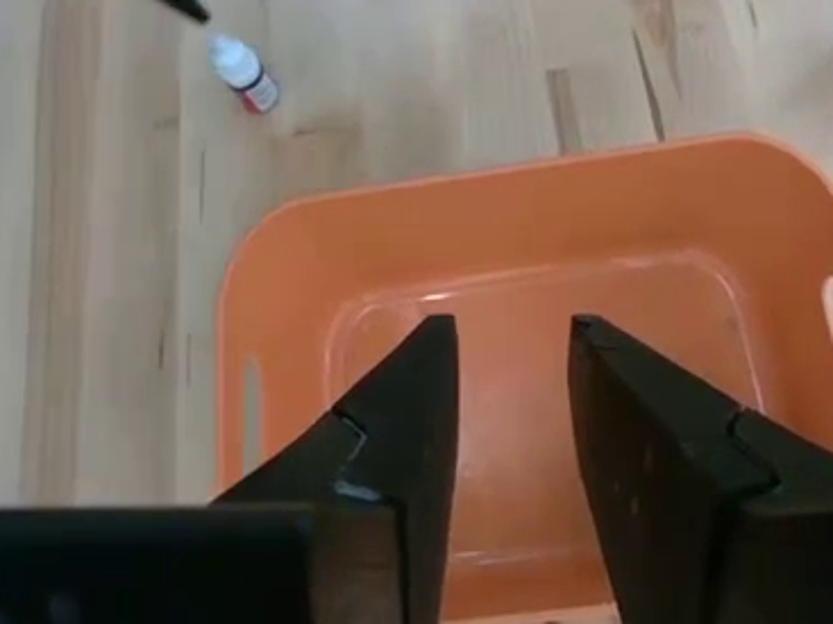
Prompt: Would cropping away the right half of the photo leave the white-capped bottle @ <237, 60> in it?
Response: yes

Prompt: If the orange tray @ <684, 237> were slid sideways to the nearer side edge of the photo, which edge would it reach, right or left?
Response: right

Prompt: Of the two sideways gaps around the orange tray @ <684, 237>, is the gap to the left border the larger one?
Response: yes

